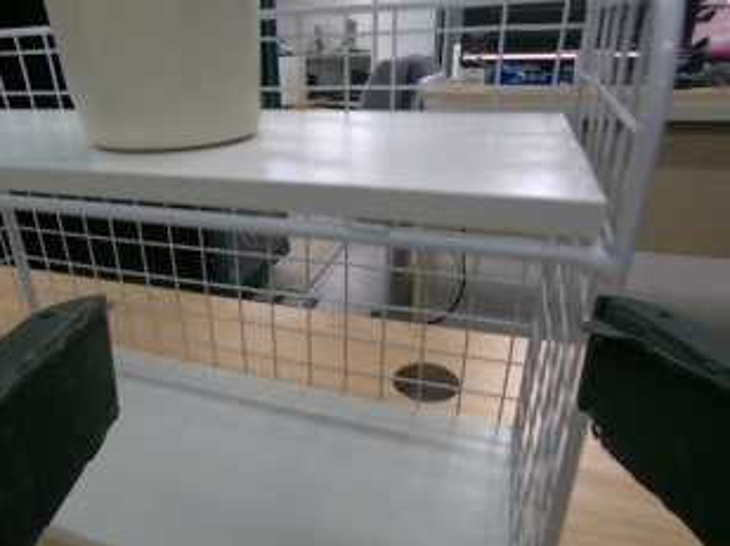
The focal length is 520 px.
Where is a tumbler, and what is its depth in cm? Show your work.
Location: (161, 72)
Edges: (64, 76), (258, 76)
Span in the image = 258 − 64 = 194 px
True span ≈ 6.7 cm
Depth = focal length × true span ÷ span in the image = 520 × 6.7 ÷ 194 = 18.0 cm
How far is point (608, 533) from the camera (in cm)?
26.1
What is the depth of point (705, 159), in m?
1.296
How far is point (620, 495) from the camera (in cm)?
28.1
